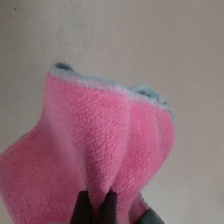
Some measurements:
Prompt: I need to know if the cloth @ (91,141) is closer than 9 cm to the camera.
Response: nope

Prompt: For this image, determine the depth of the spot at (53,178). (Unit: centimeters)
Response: about 16.9 cm

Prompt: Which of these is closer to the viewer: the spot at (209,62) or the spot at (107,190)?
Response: the spot at (107,190)

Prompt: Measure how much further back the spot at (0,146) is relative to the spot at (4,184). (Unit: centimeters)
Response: about 30.1 cm

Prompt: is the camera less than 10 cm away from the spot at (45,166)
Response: nope

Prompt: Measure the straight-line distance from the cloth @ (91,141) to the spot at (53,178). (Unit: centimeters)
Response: about 3.5 cm

